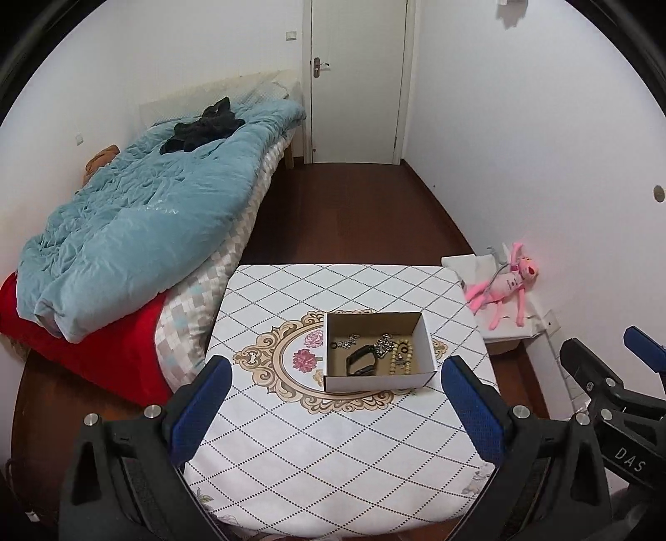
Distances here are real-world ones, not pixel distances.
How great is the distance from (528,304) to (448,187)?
3.173 ft

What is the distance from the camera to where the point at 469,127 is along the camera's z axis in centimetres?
105.4

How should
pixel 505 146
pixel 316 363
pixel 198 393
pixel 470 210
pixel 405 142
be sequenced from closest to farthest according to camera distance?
1. pixel 198 393
2. pixel 316 363
3. pixel 505 146
4. pixel 470 210
5. pixel 405 142

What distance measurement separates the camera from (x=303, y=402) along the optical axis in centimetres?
39.0

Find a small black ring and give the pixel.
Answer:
[334,346]

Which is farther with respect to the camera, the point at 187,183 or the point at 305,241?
the point at 305,241

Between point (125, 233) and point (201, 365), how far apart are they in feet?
1.111

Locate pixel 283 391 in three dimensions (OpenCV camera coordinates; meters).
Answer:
(-0.087, 0.185, 0.401)

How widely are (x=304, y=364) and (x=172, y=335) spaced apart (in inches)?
10.87

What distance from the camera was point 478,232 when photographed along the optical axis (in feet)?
3.829

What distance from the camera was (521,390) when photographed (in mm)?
765

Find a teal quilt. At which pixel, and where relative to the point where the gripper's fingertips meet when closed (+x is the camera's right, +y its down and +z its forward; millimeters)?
[137, 225], offset (-446, -165, 313)

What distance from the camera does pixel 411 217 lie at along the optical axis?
1.598 meters

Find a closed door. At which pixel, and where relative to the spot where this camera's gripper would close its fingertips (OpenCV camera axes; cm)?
(358,79), offset (19.9, -171.4, 148.7)

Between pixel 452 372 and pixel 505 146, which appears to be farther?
pixel 505 146

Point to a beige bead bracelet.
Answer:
[403, 358]

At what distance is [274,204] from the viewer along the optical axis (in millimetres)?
1661

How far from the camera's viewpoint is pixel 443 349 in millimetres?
461

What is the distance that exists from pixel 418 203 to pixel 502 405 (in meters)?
1.868

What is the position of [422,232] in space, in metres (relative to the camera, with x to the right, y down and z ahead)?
(0.539, -0.306, 1.482)

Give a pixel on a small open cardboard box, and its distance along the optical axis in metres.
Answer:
(427, 339), 0.404 metres

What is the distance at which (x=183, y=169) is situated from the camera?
0.923 metres

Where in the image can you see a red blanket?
[108,354]
